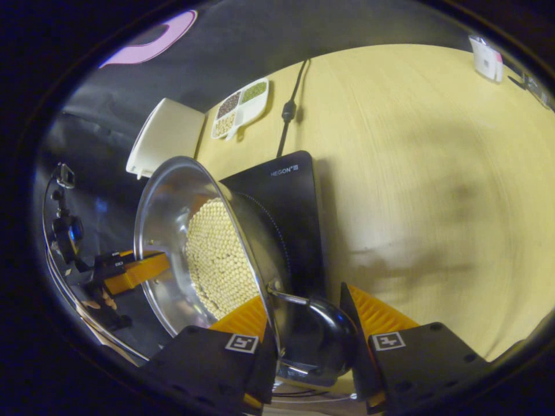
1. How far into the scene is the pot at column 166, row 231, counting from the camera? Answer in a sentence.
From the viewpoint of this photo, the pot at column 166, row 231 is 10.2 inches away.
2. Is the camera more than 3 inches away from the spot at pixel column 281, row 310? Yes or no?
Yes
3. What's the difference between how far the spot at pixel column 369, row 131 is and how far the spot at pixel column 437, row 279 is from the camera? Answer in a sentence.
The distance from the camera to the spot at pixel column 369, row 131 exceeds that to the spot at pixel column 437, row 279 by 3.0 inches.
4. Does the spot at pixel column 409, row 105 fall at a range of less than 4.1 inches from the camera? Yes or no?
No
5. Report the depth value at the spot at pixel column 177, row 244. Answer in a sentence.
The spot at pixel column 177, row 244 appears at a camera distance of 10.6 inches.
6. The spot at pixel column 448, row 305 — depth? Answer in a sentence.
The depth at the spot at pixel column 448, row 305 is 4.1 inches.
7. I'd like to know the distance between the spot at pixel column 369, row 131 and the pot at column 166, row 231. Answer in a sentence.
The distance separating the spot at pixel column 369, row 131 and the pot at column 166, row 231 is roughly 13.3 inches.
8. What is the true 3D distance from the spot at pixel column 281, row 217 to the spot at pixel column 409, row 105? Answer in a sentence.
The segment joining the spot at pixel column 281, row 217 and the spot at pixel column 409, row 105 has a length of 9.5 inches.
